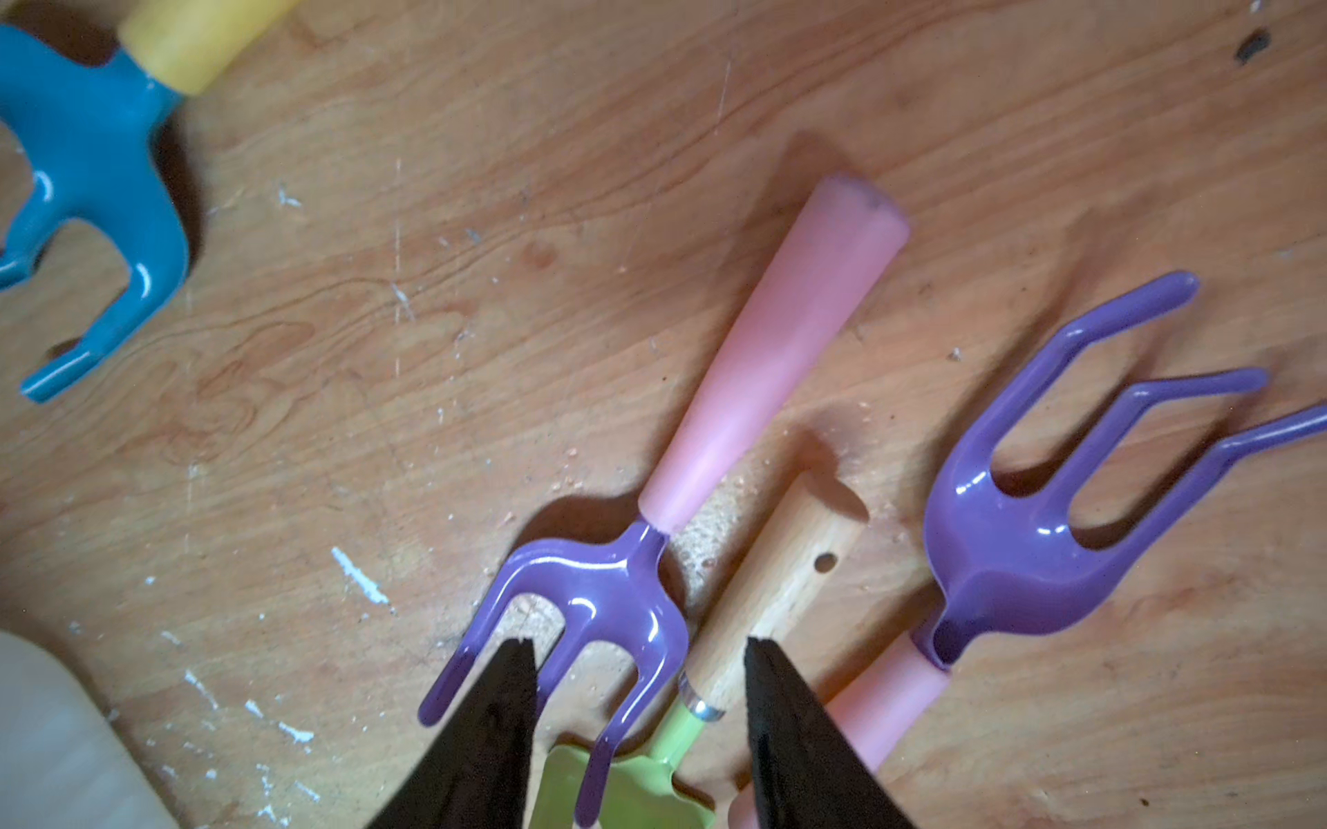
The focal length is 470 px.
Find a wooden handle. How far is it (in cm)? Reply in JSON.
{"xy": [817, 522], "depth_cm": 13.1}
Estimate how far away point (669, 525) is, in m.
0.142
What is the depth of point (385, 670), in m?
0.191
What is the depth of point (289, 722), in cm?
20.3
